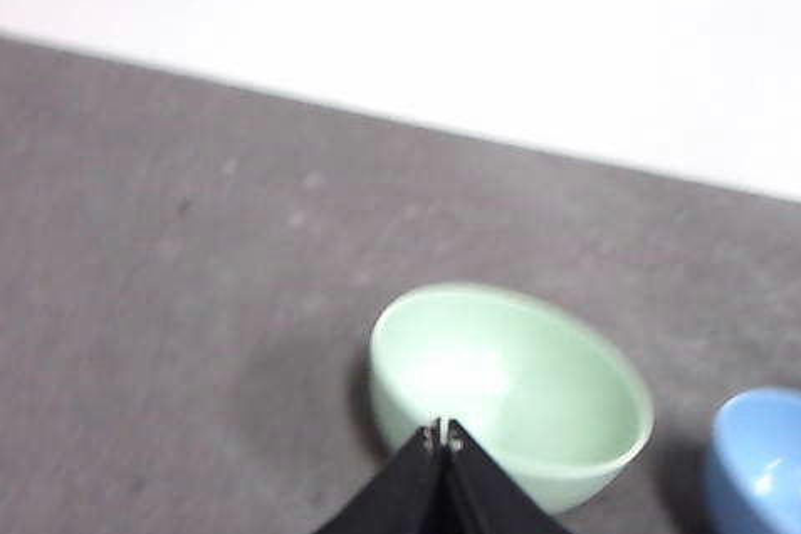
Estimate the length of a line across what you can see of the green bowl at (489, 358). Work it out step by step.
True span: about 13.4 cm
Opposite edges: (372, 338), (642, 444)
Span in pixels = sqrt((642 - 372)^2 + (444 - 338)^2) = 290 px
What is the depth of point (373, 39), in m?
0.78
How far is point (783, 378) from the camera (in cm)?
56.9
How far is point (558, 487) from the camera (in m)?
0.32
